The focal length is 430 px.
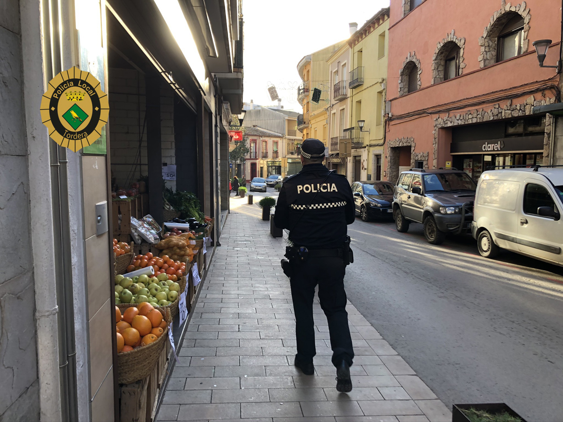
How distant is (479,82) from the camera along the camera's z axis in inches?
590

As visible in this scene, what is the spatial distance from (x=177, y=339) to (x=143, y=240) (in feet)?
6.00

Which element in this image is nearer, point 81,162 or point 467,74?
point 81,162

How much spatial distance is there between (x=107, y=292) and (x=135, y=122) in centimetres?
631

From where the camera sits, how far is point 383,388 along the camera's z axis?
144 inches

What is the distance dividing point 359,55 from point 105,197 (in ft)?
95.6

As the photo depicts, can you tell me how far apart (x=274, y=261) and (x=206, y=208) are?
1879mm

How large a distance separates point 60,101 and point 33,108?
0.40ft

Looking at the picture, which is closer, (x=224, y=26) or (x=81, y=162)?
(x=81, y=162)

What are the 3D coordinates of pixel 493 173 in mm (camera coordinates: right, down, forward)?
(4679, -824, 9445)

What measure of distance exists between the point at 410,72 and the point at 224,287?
17744mm

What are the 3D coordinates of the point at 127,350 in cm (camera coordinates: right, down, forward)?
(-100, 91, 278)

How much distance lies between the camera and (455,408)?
2674mm

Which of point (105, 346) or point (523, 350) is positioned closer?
point (105, 346)

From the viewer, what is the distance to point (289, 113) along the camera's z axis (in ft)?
237

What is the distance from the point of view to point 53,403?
1.79 meters

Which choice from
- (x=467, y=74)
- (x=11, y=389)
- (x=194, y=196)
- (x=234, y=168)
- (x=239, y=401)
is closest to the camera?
(x=11, y=389)

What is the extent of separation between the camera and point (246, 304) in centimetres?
592

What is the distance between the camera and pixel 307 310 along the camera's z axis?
150 inches

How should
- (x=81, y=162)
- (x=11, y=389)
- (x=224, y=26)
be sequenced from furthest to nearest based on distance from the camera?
(x=224, y=26) → (x=81, y=162) → (x=11, y=389)

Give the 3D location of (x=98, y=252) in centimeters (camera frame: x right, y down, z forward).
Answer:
(-95, 21, 222)

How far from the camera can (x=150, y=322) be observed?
304 centimetres

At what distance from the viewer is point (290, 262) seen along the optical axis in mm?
3848
